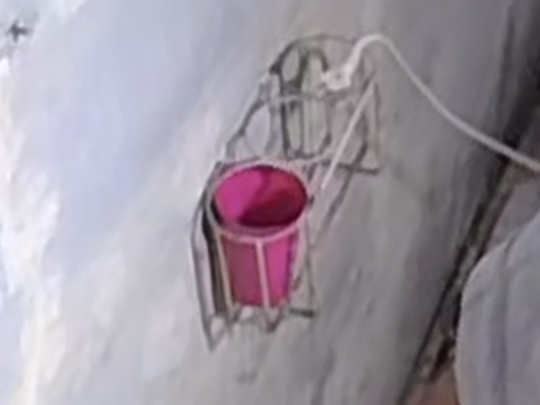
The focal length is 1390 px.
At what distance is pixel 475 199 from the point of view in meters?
2.411

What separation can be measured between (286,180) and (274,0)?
6.15 inches

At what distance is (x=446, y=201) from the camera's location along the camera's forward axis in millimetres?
2223

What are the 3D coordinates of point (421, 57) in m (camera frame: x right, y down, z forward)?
(0.189, -0.182, 1.769)

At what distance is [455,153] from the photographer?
7.374 feet

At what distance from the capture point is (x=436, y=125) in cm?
194.6

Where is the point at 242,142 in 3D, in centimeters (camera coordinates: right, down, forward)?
(-2.4, -5.1, 119.1)

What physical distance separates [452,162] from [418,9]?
61.2 centimetres

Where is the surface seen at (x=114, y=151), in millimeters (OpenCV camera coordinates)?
(-107, -35, 955)

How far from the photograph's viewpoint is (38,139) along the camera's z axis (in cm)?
82.6

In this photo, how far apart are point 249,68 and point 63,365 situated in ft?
1.157

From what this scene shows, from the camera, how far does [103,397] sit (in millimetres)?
1038

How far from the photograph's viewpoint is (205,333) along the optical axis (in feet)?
4.101

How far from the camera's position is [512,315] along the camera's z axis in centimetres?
39.6

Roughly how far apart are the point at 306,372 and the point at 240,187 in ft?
1.847

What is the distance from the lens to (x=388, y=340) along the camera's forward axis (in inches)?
80.98

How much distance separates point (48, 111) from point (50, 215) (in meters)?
0.076
